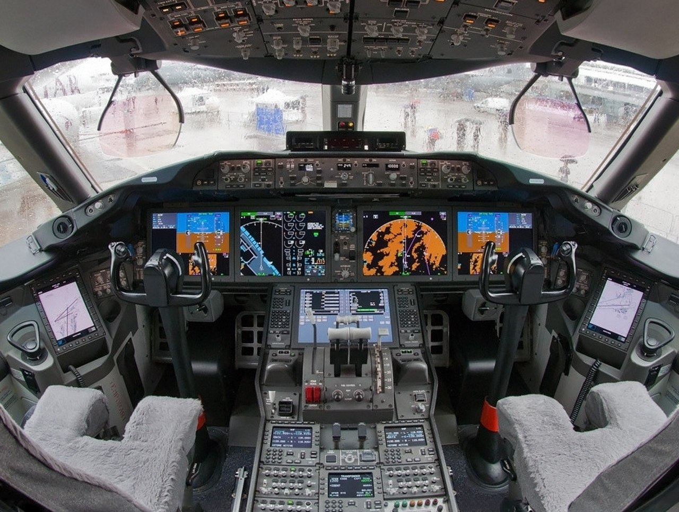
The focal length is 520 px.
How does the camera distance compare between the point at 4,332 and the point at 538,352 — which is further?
the point at 538,352

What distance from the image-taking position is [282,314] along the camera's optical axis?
306 centimetres

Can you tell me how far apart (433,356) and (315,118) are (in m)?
1.89

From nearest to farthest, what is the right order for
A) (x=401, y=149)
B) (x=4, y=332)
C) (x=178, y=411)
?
(x=178, y=411) → (x=4, y=332) → (x=401, y=149)

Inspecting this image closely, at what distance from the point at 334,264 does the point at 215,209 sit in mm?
797

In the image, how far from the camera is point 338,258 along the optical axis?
3.17m

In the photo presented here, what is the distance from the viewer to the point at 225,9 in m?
2.05

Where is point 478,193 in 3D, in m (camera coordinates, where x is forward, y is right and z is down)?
(3.01, 0.80, -0.36)

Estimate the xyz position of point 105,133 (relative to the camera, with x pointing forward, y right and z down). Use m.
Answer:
(3.22, -1.45, -0.76)

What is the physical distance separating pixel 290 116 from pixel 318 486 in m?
2.40

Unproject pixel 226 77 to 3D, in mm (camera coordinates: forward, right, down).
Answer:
(3346, -726, -1149)

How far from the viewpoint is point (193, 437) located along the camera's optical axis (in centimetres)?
173

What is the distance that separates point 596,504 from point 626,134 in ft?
8.85

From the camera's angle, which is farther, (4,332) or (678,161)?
(678,161)

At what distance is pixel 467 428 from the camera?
10.3 feet

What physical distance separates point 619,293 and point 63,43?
297 centimetres

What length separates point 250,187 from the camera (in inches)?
116

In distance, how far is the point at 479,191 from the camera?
2.97m

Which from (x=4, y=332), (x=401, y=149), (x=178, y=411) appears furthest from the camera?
(x=401, y=149)

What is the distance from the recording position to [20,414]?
2695mm

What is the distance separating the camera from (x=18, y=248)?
275 cm

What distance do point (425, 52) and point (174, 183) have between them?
151 cm
